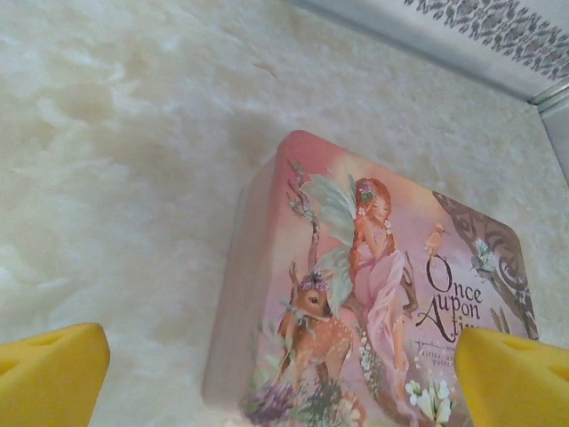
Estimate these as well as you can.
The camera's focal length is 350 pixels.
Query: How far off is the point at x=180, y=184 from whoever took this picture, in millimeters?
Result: 273mm, roughly.
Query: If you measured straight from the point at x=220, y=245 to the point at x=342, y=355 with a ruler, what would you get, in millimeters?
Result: Best guess: 126mm.
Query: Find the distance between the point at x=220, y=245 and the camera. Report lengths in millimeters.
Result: It's roughly 271mm from the lens.
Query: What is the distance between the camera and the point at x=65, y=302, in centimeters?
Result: It's about 21.1cm away.
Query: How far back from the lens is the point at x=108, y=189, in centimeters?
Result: Approximately 24.6cm.
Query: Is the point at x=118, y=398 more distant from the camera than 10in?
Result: No
